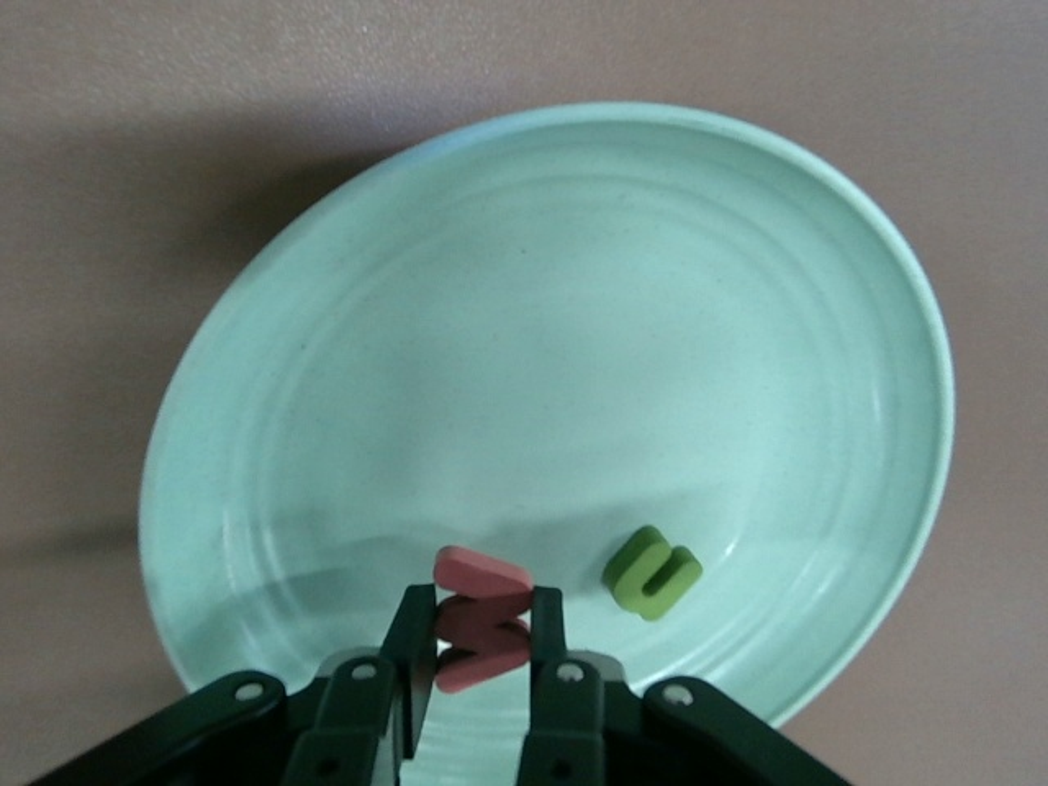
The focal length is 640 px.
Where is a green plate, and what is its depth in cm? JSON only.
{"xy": [541, 328], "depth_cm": 15.4}
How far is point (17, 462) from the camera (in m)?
0.144
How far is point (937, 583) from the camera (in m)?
0.222
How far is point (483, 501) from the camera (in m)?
0.169
